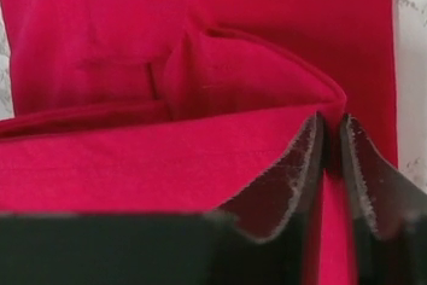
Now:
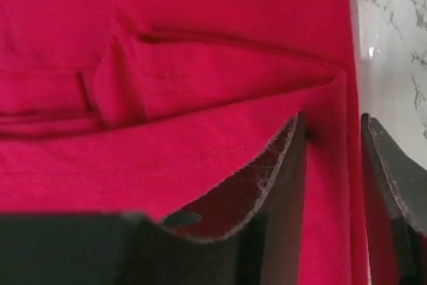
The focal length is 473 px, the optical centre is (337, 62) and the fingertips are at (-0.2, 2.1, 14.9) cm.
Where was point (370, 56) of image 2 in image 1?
[408, 52]
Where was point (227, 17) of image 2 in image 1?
[286, 17]
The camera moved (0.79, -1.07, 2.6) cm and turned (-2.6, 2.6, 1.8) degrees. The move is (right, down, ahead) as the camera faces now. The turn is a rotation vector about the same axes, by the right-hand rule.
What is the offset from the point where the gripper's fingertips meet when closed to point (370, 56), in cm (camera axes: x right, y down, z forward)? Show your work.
Match in image 1: (408, 52)
Lens distortion: small
With the camera's turn undone = (408, 52) rotated by (2.6, -2.6, -1.8) degrees = (386, 29)
Disparity in y = 29 − 56 = -27 px
Pixels from centre = 29 − 62 = -33 px
Depth = (focal length × move down − pixels from centre × move ahead) ÷ disparity = (473 × (-1.07) − (-33) × 2.6) ÷ (-27) = (-506.11 − (-85.8)) ÷ (-27) = -420.31 ÷ (-27) = 15.6 cm
Right of the camera = (x − centre x) × depth ÷ focal length = (370 − 337) × 15.6 ÷ 473 = 1.1 cm
Down from the camera = (y − centre y) × depth ÷ focal length = (56 − 62) × 15.6 ÷ 473 = -0.2 cm
Offset = (right, down, depth) − fingertips = (1.1, -0.2, 15.6) − (-0.2, 2.1, 14.9) = (1.3, -2.3, 0.7) cm
Between the fingers? no
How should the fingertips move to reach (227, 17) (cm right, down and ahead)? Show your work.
Match in image 1: (286, 17)
Lens distortion: small
With the camera's turn undone = (286, 17) rotated by (2.6, -2.6, -1.8) degrees = (262, -3)
Disparity in x = 262 − 227 = 35 px
Pixels from centre = 262 − 337 = -75 px
Depth = (focal length × move right − pixels from centre × move ahead) ÷ disparity = (473 × 0.79 − (-75) × 2.6) ÷ 35 = (373.67 − (-195)) ÷ 35 = 568.67 ÷ 35 = 16.2 cm
Right of the camera = (x − centre x) × depth ÷ focal length = (227 − 337) × 16.2 ÷ 473 = -3.8 cm
Down from the camera = (y − centre y) × depth ÷ focal length = (17 − 62) × 16.2 ÷ 473 = -1.5 cm
Offset = (right, down, depth) − fingertips = (-3.8, -1.5, 16.2) − (-0.2, 2.1, 14.9) = (-3.6, -3.6, 1.3) cm
Between the fingers? no
